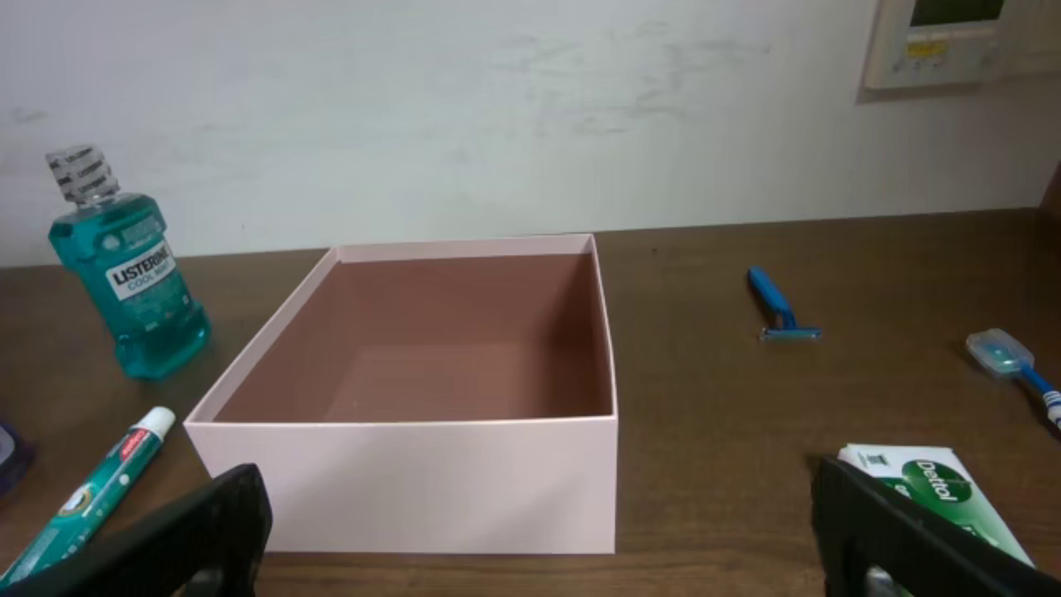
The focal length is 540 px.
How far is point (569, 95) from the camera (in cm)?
55.3
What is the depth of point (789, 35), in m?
0.521
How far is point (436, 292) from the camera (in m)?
0.414
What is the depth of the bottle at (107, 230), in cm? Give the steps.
Real size ≈ 17.7 cm
Edges: (67, 150), (176, 368)
Apparent size = √((176 - 67)² + (368 - 150)²) = 244 px
Distance = focal length · real size / apparent size = 540 · 17.7 / 244 = 39.2 cm
